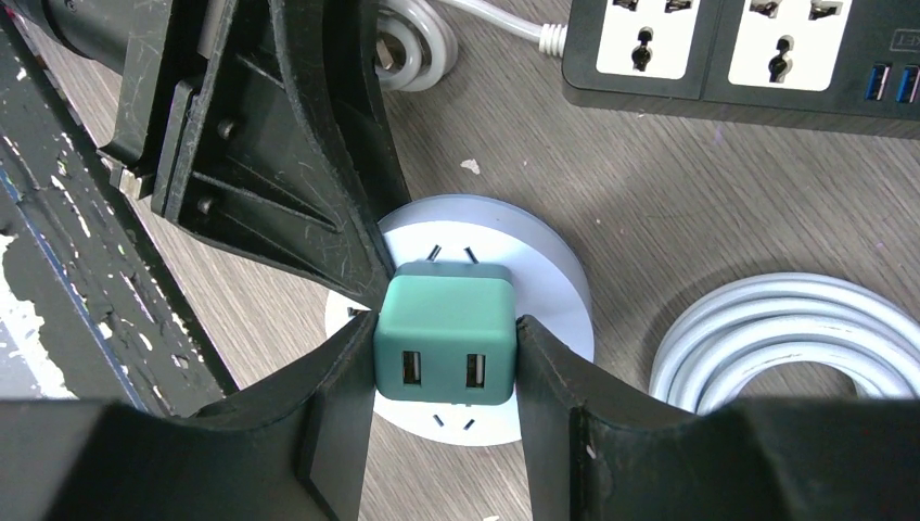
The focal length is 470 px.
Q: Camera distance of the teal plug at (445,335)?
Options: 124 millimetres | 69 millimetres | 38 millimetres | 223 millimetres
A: 124 millimetres
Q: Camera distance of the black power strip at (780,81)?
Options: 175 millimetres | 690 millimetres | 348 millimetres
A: 175 millimetres
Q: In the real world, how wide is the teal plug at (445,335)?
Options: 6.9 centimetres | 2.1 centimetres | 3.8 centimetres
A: 3.8 centimetres
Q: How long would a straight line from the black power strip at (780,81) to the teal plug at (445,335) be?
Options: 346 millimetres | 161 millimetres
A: 161 millimetres
